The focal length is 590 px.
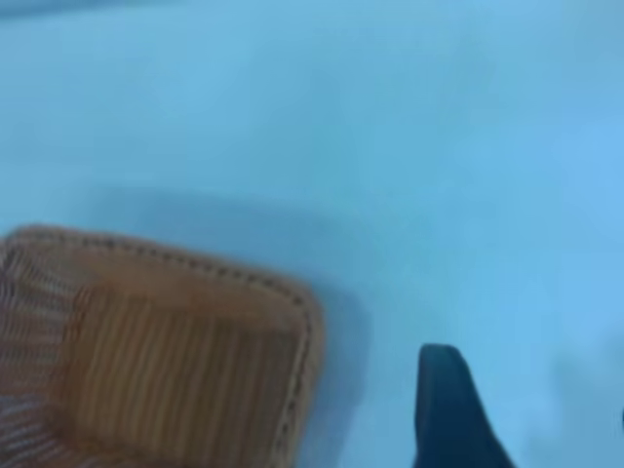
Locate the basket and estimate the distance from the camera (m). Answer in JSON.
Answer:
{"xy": [166, 351], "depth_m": 0.496}

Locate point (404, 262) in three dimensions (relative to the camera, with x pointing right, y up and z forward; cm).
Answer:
(7.3, -1.8, 44.8)

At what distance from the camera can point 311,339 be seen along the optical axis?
1.250 ft

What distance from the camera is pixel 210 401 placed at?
471 mm

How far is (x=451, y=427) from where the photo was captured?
93 mm

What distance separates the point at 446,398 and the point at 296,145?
0.42 metres

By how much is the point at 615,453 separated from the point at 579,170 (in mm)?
186

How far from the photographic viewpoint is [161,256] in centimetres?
43.1

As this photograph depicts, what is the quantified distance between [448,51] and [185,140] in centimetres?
24.5

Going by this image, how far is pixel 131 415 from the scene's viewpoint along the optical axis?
1.618ft

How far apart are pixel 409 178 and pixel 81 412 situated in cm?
33.9

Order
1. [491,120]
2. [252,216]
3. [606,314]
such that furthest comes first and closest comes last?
1. [252,216]
2. [491,120]
3. [606,314]

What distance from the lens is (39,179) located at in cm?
60.9

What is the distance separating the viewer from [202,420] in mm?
470

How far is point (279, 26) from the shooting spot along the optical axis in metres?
0.53

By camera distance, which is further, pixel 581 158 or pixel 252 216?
pixel 252 216

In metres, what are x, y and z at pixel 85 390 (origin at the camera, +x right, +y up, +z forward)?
(-0.191, -0.131, 0.515)

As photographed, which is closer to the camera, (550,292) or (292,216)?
(550,292)
